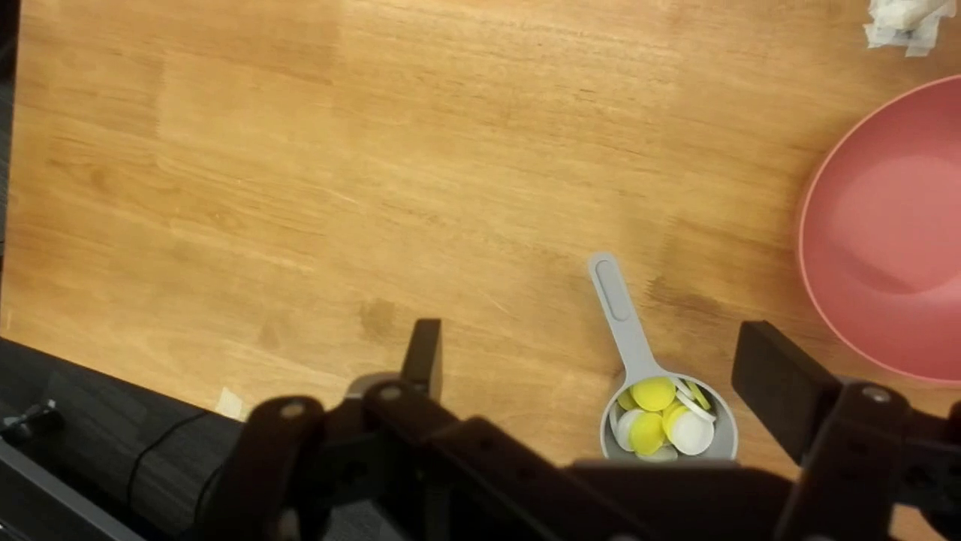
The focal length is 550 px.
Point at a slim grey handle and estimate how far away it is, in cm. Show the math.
Pixel: (642, 367)
Edge pixels: (603, 252), (646, 377)
Size in pixels = sqrt((646 - 603)^2 + (377 - 252)^2) = 132 px
True size: about 8.3 cm
Depth = focal length * true size / size in pixels = 550 * 8.3 / 132 = 34.6 cm
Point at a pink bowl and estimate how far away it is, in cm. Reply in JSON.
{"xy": [879, 230], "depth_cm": 36.1}
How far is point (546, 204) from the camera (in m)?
0.404
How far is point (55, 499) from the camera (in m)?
1.279
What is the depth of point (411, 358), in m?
0.131
